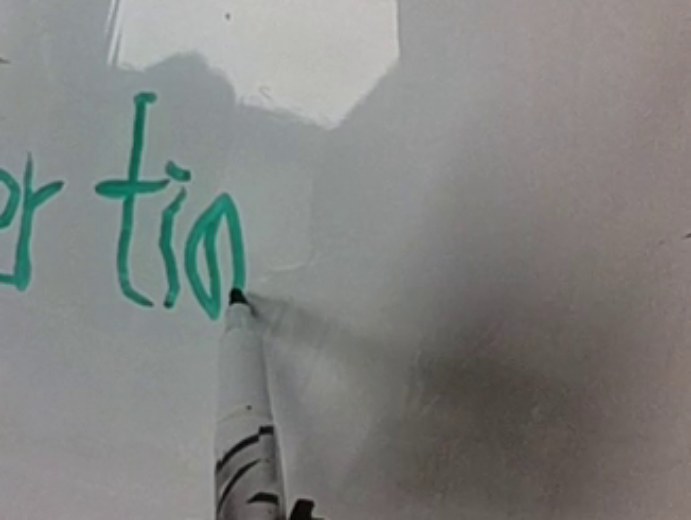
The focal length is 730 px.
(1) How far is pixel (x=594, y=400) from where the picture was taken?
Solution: 13.4 centimetres
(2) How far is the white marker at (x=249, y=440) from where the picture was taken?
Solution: 10.8 centimetres
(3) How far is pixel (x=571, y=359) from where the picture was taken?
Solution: 13.2 centimetres
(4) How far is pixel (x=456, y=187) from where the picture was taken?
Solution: 12.3 centimetres
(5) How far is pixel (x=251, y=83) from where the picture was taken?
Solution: 12.1 centimetres
